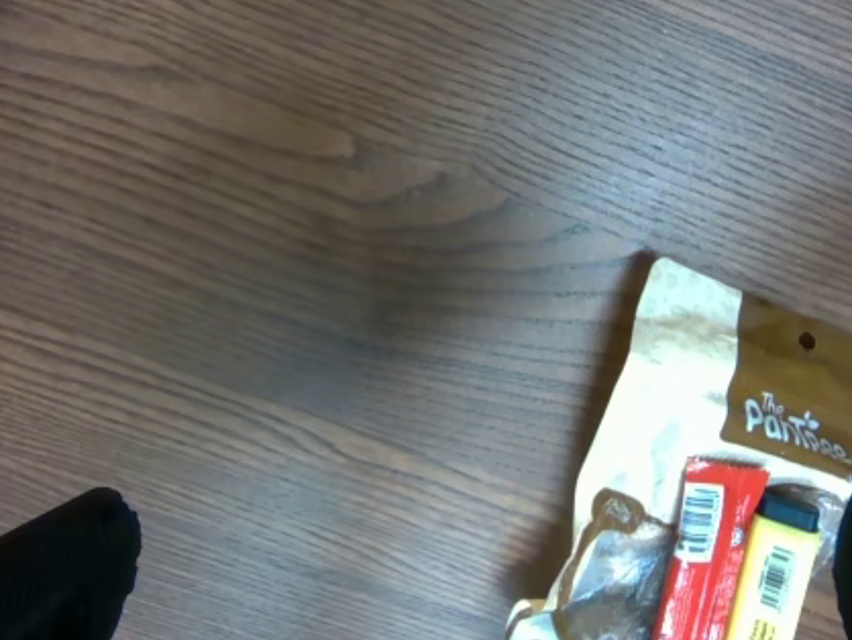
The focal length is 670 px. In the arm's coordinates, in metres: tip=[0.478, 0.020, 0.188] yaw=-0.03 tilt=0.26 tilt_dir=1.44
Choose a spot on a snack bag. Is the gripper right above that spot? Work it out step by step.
Snack bag: at (753, 386)
Where the gripper would land: (458, 285)
Gap right in the image: about 0.116 m
Gap up in the image: about -0.034 m
Image right, in the arm's axes = (cos(yaw), sin(yaw)) = (cos(-0.03), sin(-0.03)) = (1.000, -0.030)
Image up, in the arm's axes = (-sin(yaw), cos(yaw)) = (0.030, 1.000)
Move = gap right * image right + gap up * image up = 0.116 * (1.000, -0.030) + (-0.034) * (0.030, 1.000) = (0.115, -0.037) m
Goal = tip + move = (0.478, 0.020) + (0.115, -0.037) = (0.593, -0.017) m
Length of the move = sqrt(0.115^2 + (-0.037)^2) = 0.121 m
Lined up (within 0.02 m)? 0.121 >= 0.02, so no
